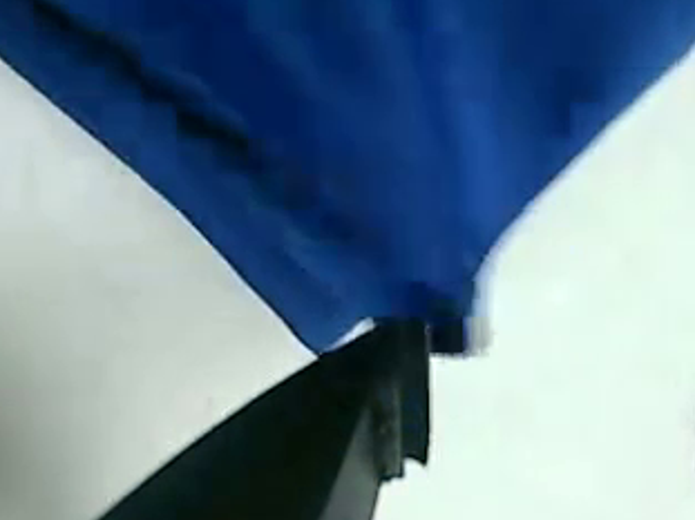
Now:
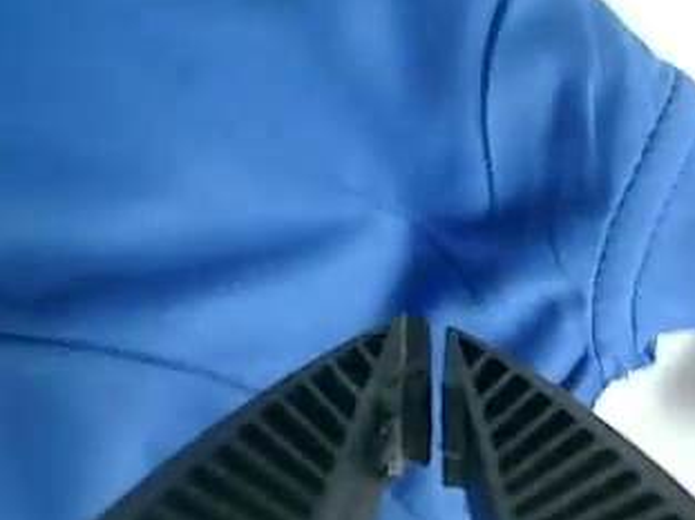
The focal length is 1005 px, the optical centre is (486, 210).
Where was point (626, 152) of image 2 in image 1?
out of view
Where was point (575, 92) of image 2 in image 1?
out of view
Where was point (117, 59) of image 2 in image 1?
out of view
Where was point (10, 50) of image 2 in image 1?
out of view
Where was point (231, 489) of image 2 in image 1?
on the gripper
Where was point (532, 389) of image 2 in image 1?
on the gripper
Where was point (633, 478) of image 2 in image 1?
on the gripper
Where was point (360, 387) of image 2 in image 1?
on the gripper
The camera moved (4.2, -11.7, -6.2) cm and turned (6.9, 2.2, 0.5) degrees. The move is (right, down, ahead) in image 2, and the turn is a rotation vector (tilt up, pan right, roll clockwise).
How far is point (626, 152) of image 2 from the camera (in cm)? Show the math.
Match in image 1: out of view, so can't triangulate
Depth by eye: about 19.6 cm
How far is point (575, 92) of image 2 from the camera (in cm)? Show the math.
Match in image 1: out of view, so can't triangulate
Depth by eye: about 19.5 cm
